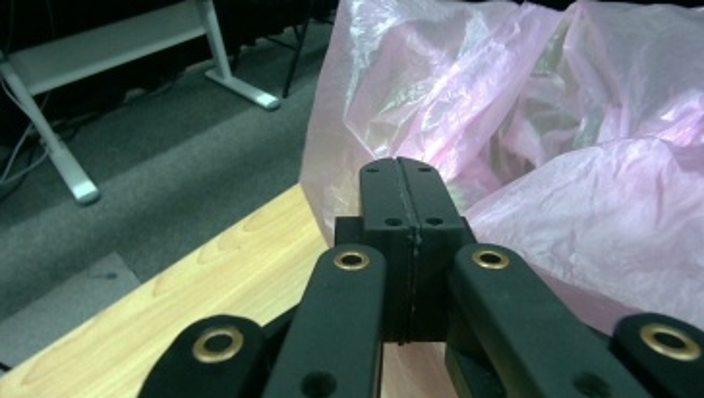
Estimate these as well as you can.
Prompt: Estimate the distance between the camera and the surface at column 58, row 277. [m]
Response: 1.19

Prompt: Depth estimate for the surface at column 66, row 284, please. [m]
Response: 1.17

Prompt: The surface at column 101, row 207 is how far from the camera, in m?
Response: 1.39

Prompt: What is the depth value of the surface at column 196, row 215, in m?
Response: 1.35

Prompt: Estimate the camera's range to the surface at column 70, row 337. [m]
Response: 0.31

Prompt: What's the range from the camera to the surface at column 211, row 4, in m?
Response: 1.74

